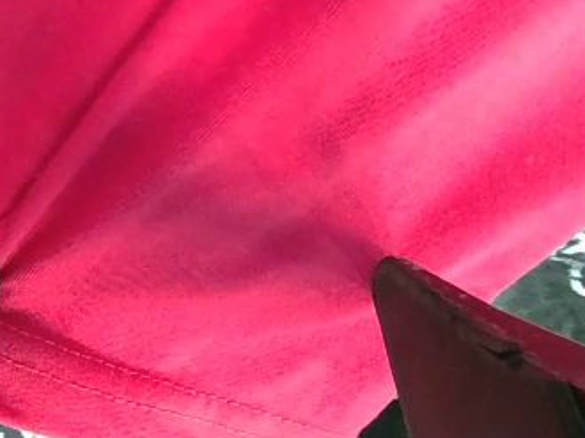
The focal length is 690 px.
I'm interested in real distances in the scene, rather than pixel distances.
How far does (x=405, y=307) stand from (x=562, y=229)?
0.132ft

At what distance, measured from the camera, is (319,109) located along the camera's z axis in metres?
0.123

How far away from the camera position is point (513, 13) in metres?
0.121

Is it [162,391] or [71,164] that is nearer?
[71,164]

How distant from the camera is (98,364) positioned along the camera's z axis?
150 mm

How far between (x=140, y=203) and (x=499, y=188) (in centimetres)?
7.0

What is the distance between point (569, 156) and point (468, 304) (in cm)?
4.1

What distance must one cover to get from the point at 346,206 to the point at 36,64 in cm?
6.4

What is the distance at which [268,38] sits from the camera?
0.114 metres

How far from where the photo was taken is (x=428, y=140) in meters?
0.132

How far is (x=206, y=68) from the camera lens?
4.57 inches

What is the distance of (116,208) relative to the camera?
0.127 meters

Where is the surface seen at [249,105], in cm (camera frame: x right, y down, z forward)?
(-0.8, -2.0, 12.0)

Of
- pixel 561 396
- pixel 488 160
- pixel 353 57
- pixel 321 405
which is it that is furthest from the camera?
pixel 321 405

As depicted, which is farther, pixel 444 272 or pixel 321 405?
pixel 321 405

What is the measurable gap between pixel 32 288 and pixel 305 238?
0.185 ft

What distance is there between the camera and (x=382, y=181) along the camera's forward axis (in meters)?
0.135

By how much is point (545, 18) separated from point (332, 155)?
1.67 inches

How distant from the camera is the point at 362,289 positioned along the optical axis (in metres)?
0.153

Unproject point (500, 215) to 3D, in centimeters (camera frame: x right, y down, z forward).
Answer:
(4.1, -0.1, 14.4)

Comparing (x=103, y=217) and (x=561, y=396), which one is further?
(x=103, y=217)

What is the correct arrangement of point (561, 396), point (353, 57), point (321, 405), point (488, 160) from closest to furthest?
point (561, 396) < point (353, 57) < point (488, 160) < point (321, 405)

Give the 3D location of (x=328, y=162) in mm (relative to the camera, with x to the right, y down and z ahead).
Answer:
(6, -11, 130)
